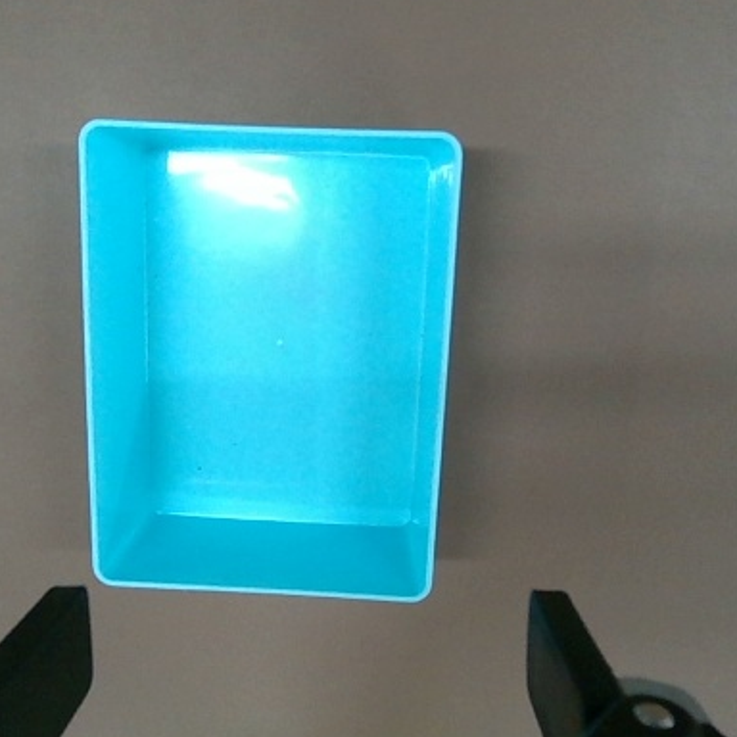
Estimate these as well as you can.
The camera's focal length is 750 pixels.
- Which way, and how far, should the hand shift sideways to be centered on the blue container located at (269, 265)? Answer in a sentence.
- The lateral move that lines the hand up with the blue container located at (269, 265) is 5.7 centimeters left.
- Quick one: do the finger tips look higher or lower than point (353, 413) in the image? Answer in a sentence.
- The finger tips are lower in the image.
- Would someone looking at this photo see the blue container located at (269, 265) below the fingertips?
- No.
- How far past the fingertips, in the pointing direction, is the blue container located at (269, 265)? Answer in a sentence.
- Along the gripper's pointing direction, the blue container located at (269, 265) lies ahead of the fingertips by 42.9 centimeters.
